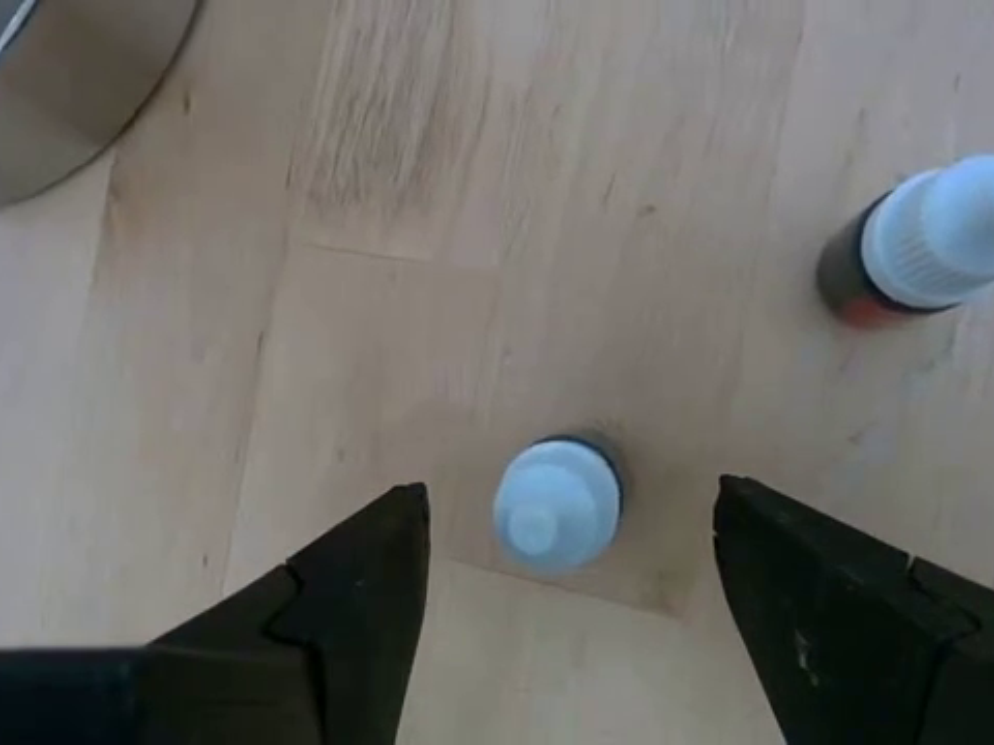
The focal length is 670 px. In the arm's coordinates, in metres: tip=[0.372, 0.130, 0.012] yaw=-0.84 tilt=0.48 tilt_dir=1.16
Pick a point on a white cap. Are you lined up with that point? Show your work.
White cap: pixel (961, 226)
Spot straight below the gripper: (566, 495)
Error right in the picture ≈ 0.050 m
Error up in the picture ≈ 0.035 m
Picture right, in the arm's axes = (cos(yaw), sin(yaw)) = (cos(-0.84), sin(-0.84)) = (0.667, -0.745)
Picture up, in the arm's axes = (-sin(yaw), cos(yaw)) = (0.745, 0.667)
Move = error right × picture right + error up × picture up = 0.050 × (0.667, -0.745) + 0.035 × (0.745, 0.667) = (0.059, -0.014) m
Goal = tip + move = (0.372, 0.130) + (0.059, -0.014) = (0.431, 0.116) m
Length of the move = √(0.059² + (-0.014)²) = 0.061 m
Lined up (within 0.02 m)? 0.061 ≥ 0.02, so no
